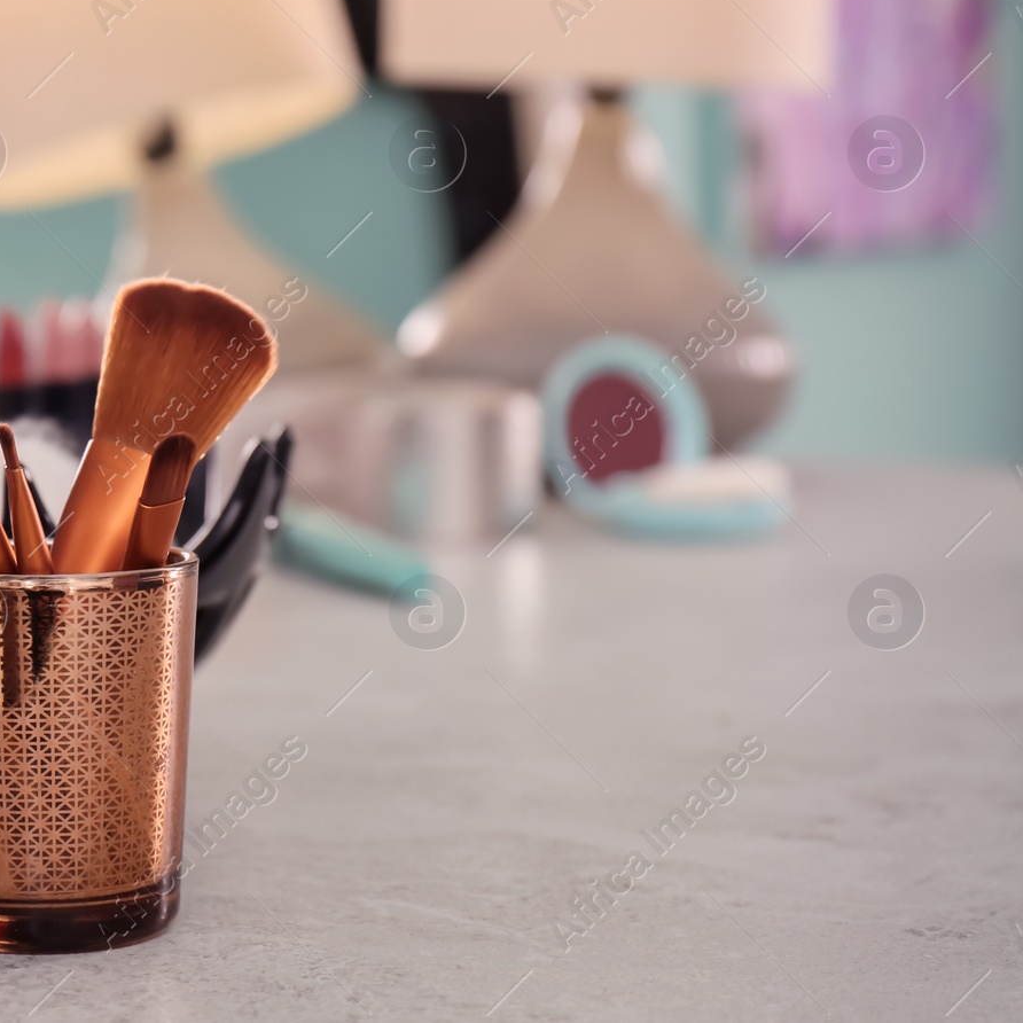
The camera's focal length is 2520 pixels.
To fit around the lamp base at (602, 279), the fingers should spread 149 millimetres.
The scene depth at the copper patterned cup at (48, 754) is 519 millimetres.
